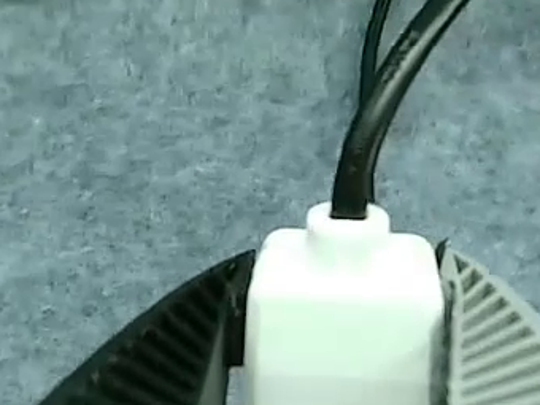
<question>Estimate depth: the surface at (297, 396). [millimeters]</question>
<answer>115 mm from the camera.</answer>
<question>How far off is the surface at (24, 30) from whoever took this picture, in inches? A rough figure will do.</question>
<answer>Depth: 6 in.</answer>
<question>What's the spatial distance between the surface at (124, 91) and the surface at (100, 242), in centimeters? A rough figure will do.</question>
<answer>Approximately 3 cm.</answer>
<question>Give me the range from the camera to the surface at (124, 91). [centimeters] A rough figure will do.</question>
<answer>Somewhere near 16 cm.</answer>
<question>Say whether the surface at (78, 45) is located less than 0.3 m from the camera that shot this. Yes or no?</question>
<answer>Yes.</answer>
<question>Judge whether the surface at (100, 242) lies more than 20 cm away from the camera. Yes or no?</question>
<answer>No.</answer>
